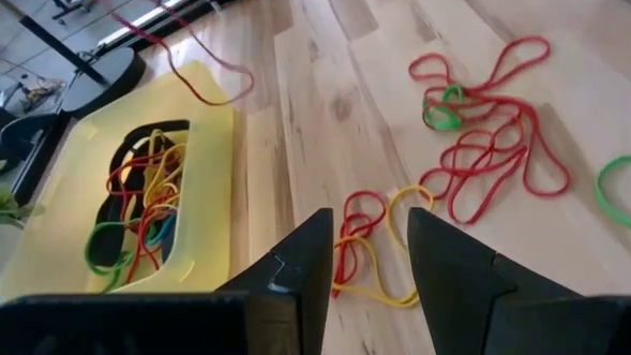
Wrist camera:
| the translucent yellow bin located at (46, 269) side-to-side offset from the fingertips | Left: 27.9 centimetres |
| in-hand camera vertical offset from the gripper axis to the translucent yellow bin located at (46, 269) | Down: 13.7 centimetres |
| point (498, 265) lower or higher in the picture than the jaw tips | Lower |
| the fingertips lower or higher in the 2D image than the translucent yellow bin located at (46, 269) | Higher |
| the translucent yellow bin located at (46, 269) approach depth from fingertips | 16.0 centimetres |
